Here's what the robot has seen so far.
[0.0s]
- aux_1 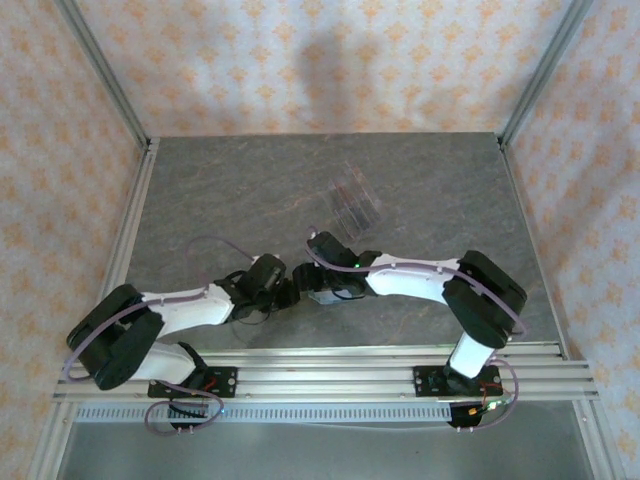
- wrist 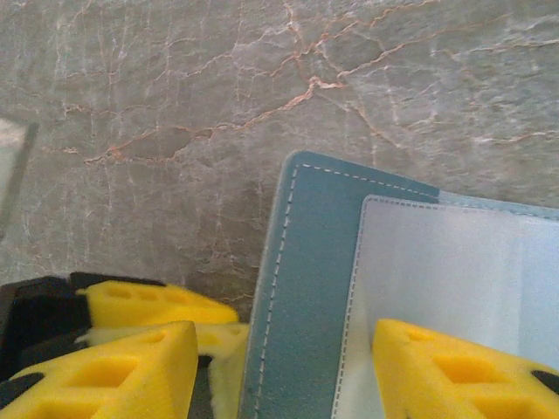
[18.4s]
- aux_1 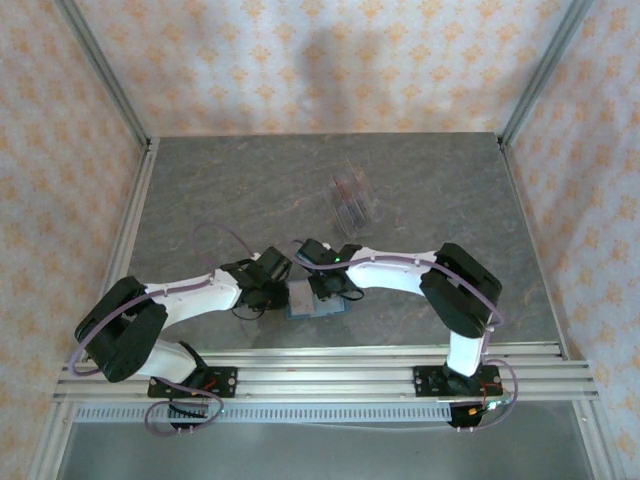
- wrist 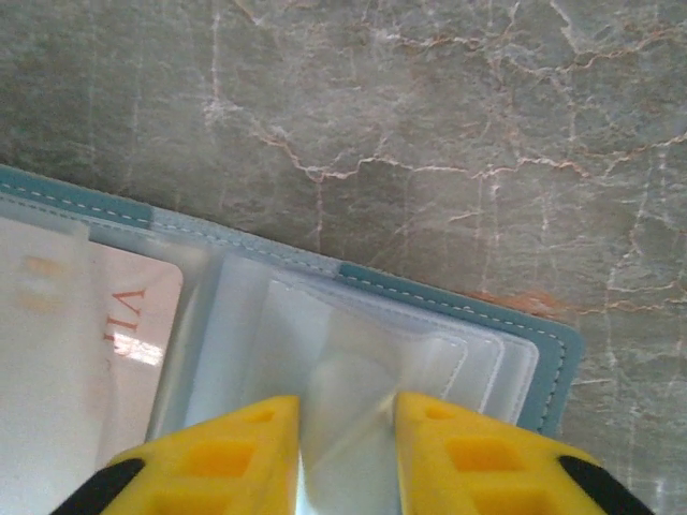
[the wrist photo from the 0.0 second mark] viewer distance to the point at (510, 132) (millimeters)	110
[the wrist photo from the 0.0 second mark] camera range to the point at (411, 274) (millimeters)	107
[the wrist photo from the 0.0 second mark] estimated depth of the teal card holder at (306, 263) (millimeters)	96
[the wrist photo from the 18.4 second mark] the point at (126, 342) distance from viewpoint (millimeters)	91
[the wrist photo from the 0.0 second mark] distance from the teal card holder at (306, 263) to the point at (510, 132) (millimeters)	80
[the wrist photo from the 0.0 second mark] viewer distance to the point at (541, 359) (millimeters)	101
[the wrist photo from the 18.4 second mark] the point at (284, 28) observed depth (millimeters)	88
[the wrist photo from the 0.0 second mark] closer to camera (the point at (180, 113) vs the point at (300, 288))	point at (300, 288)
